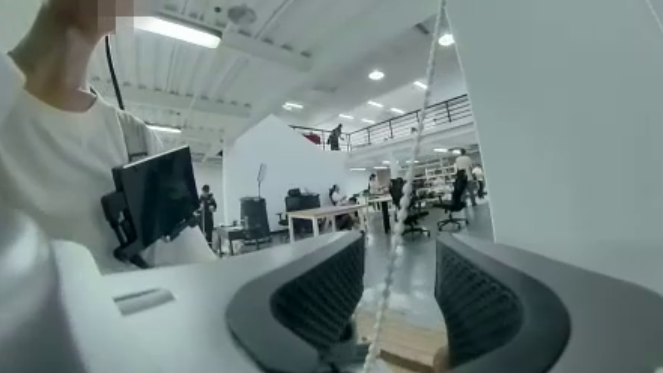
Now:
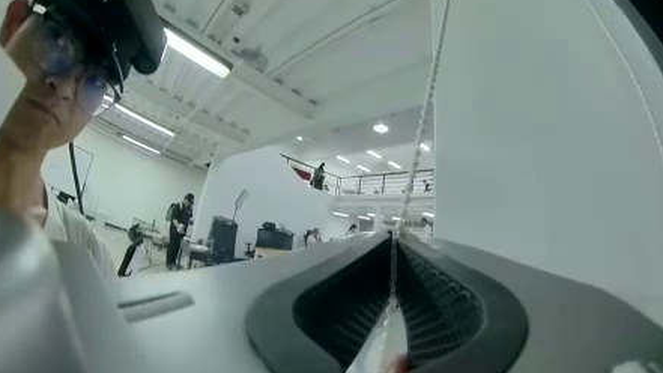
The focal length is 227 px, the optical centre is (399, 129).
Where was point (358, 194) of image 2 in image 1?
[369, 146]
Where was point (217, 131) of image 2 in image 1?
[221, 113]
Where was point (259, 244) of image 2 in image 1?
[289, 210]
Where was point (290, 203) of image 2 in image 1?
[309, 167]
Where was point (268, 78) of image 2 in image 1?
[257, 41]
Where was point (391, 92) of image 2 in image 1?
[380, 21]
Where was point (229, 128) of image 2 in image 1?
[231, 107]
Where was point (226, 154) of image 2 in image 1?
[235, 136]
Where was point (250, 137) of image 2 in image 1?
[253, 110]
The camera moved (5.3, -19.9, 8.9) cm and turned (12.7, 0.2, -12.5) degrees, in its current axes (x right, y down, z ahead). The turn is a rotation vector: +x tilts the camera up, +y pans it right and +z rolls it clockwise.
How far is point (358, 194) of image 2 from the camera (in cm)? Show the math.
Match in image 1: (369, 146)
Lens distortion: small
Corrected for the turn = (369, 146) rotated by (-12.7, -0.2, 12.5) degrees = (358, 190)
Disparity in y = 190 - 194 = -4 px, too small to triangulate
Depth by eye ≈ 425.7 cm
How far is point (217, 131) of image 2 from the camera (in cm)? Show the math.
Match in image 1: (221, 113)
Lens distortion: too large to triangulate
Depth by eye ≈ 284.3 cm
